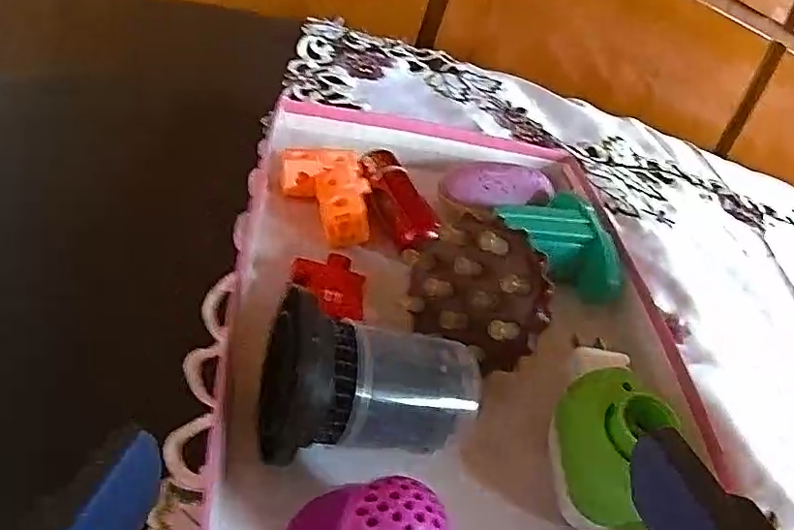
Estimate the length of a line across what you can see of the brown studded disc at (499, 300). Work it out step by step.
Actual size ≈ 5.8 cm
Opposite edges: (419, 249), (545, 329)
Size in pixels = sqrt((545 - 419)^2 + (329 - 249)^2) = 149 px
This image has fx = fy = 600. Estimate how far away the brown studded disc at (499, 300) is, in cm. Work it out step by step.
Distance = focal length * actual size / size in pixels = 600 * 5.8 / 149 = 23.4 cm
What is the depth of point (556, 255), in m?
0.289
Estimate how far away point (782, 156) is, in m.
0.637
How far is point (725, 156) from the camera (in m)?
0.643
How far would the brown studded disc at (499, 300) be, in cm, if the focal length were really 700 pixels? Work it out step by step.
Distance = focal length * actual size / size in pixels = 700 * 5.8 / 149 = 27.2 cm
